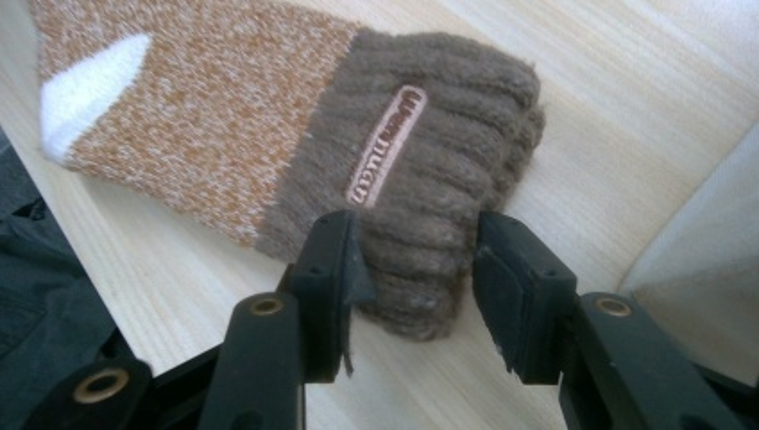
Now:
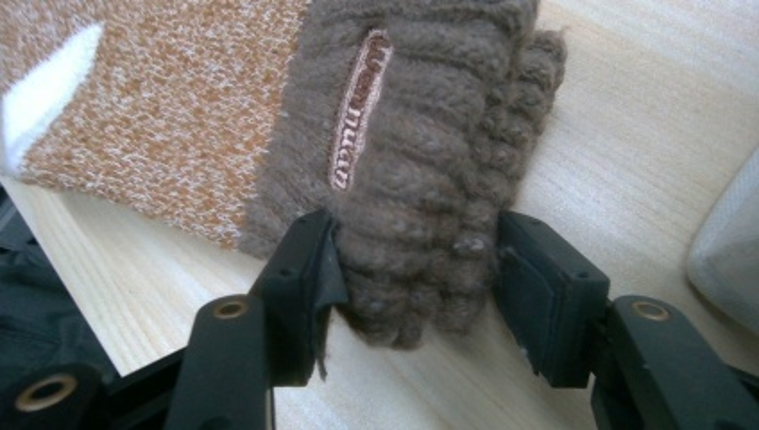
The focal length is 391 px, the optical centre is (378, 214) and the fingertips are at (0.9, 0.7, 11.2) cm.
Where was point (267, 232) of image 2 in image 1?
[281, 235]
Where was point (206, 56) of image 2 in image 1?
[246, 79]
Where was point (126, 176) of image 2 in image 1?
[163, 174]
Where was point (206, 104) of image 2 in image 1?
[241, 120]
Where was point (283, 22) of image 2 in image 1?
[321, 61]
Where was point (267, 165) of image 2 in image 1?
[288, 177]
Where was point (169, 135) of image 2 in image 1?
[205, 142]
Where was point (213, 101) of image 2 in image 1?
[247, 117]
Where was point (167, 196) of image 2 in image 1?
[197, 195]
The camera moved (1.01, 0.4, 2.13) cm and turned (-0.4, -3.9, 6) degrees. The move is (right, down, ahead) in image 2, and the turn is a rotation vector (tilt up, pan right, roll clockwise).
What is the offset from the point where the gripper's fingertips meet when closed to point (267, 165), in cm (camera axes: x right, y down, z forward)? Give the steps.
Same point in image 1: (288, 177)
Lens distortion: small
With the camera's turn undone = (288, 177) rotated by (0.4, 3.9, -6) degrees = (312, 183)
Shift in x = 312 − 267 = 45 px
Pixels from centre = 312 − 378 = -66 px
Depth = (focal length × move right − pixels from centre × move ahead) ÷ shift = (391 × 1.01 − (-66) × 2.13) ÷ 45 = (394.91 − (-140.58)) ÷ 45 = 535.49 ÷ 45 = 11.9 cm
Right of the camera = (x − centre x) × depth ÷ focal length = (267 − 378) × 11.9 ÷ 391 = -3.4 cm
Down from the camera = (y − centre y) × depth ÷ focal length = (165 − 214) × 11.9 ÷ 391 = -1.5 cm
Offset = (right, down, depth) − fingertips = (-3.4, -1.5, 11.9) − (0.9, 0.7, 11.2) = (-4.3, -2.2, 0.7) cm
Between the fingers? no
